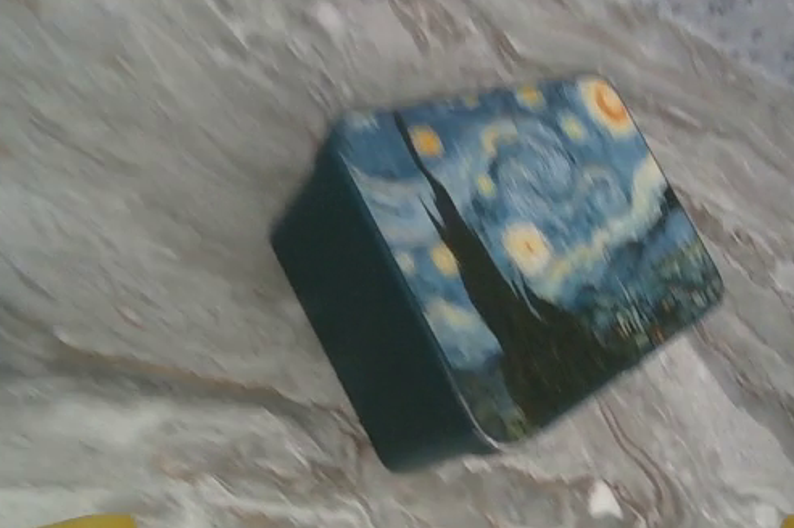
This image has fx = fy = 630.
Q: check: width of the box < 69 millimeters? Return a boolean.
A: False
Q: Could you estimate how far the box is from the camera?
A: About 233 millimeters
